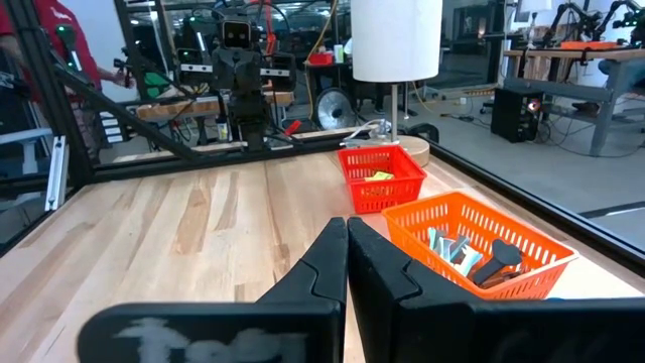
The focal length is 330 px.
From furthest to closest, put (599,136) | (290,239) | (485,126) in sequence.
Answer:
1. (485,126)
2. (599,136)
3. (290,239)

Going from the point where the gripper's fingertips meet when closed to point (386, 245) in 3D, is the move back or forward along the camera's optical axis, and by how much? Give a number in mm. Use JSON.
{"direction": "back", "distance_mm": 26}

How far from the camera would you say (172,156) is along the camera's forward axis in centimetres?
75.1

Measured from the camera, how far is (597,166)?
273.1cm

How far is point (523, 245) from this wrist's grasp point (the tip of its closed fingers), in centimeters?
29.7

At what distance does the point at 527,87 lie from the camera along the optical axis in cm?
349.4

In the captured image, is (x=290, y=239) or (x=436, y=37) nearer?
(x=290, y=239)

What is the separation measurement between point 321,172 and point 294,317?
0.620 meters

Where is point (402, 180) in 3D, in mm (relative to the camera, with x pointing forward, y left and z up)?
(466, -115, 1)

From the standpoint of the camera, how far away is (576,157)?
9.683ft

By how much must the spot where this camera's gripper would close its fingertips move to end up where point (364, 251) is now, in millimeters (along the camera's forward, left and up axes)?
(-27, 0, 1)

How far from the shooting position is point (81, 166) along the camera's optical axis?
66.1 centimetres

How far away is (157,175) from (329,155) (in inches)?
14.86

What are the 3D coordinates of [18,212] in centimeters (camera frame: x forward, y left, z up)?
(62.6, 58.7, -5.9)

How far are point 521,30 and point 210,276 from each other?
433.7 cm

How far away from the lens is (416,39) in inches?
21.18

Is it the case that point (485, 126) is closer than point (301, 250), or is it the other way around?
point (301, 250)

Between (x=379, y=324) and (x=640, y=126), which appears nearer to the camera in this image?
(x=379, y=324)

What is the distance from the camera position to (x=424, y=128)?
80.2cm

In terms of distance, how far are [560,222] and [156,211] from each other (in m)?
0.597

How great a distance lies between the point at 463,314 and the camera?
0.133 ft

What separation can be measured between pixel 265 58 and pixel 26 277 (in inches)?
17.54

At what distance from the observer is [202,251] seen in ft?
1.410

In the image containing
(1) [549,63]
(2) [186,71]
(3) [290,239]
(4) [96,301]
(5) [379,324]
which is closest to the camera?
(5) [379,324]

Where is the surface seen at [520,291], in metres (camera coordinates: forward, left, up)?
(0.277, -0.170, -0.094)

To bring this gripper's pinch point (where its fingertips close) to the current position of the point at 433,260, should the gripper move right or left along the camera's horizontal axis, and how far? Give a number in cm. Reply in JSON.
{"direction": "right", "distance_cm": 9.4}

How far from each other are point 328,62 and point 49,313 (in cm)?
383.9
